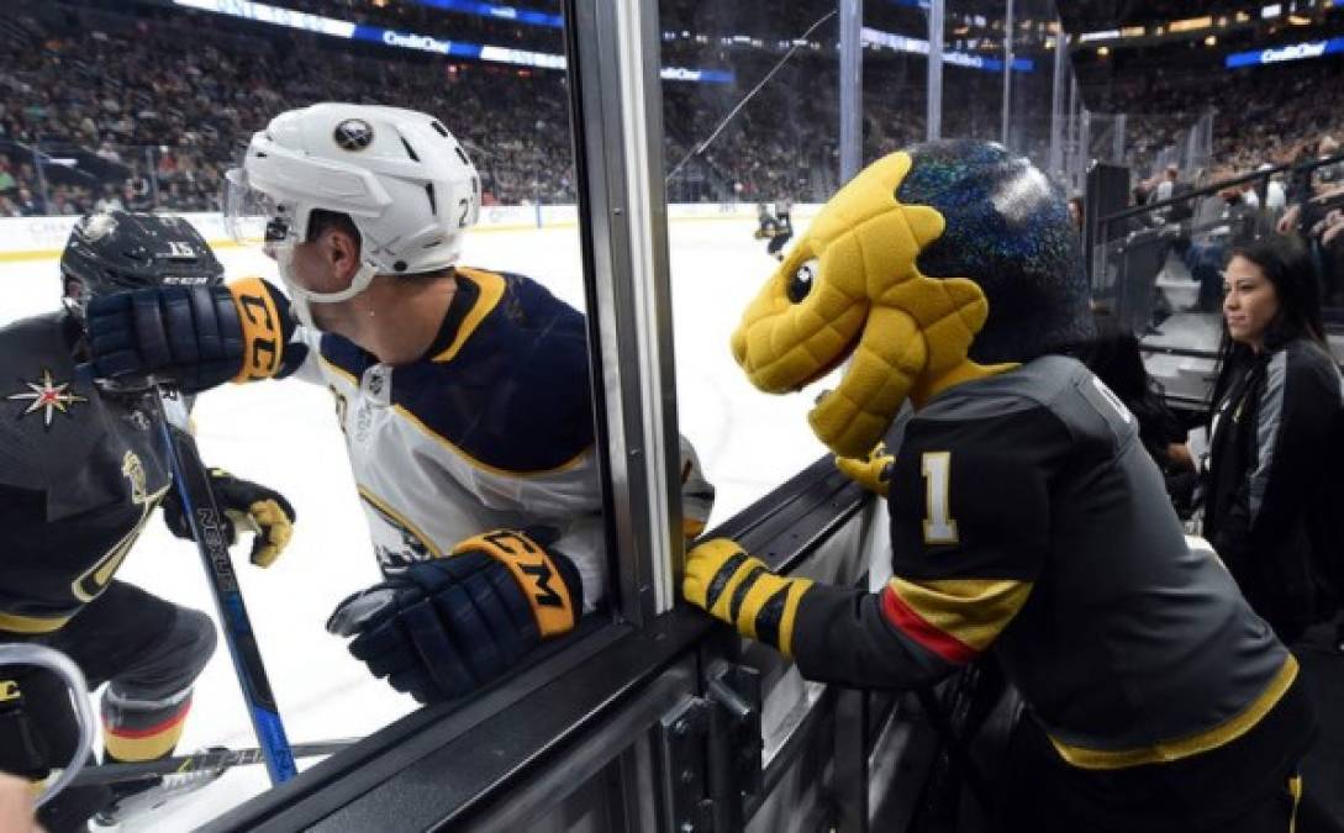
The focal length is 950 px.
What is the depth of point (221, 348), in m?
1.257
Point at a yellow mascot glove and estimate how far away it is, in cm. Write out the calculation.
Pixel: (743, 592)
Edge pixels: (688, 555), (791, 625)
Apparent size = √((791 − 688)² + (625 − 555)²) = 125 px
Physical size ≈ 17.6 cm
Distance = focal length × physical size ÷ apparent size = 950 × 17.6 ÷ 125 = 133.8 cm
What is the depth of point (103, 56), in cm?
91.9
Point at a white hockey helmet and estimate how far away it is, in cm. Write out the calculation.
Pixel: (360, 185)
Edge pixels: (226, 178), (479, 196)
Apparent size = √((479 − 226)² + (196 − 178)²) = 254 px
Physical size ≈ 31.5 cm
Distance = focal length × physical size ÷ apparent size = 950 × 31.5 ÷ 254 = 117.8 cm
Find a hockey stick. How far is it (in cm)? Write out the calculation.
Pixel: (224, 584)
Edge pixels: (162, 388), (283, 783)
Apparent size = √((283 − 162)² + (783 − 388)²) = 413 px
Physical size ≈ 64.1 cm
Distance = focal length × physical size ÷ apparent size = 950 × 64.1 ÷ 413 = 147.4 cm
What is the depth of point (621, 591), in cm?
132.2
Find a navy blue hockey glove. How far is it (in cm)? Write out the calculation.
Pixel: (462, 616)
Edge pixels: (351, 650), (576, 575)
Apparent size = √((576 − 351)² + (650 − 575)²) = 237 px
Physical size ≈ 29.1 cm
Distance = focal length × physical size ÷ apparent size = 950 × 29.1 ÷ 237 = 116.6 cm
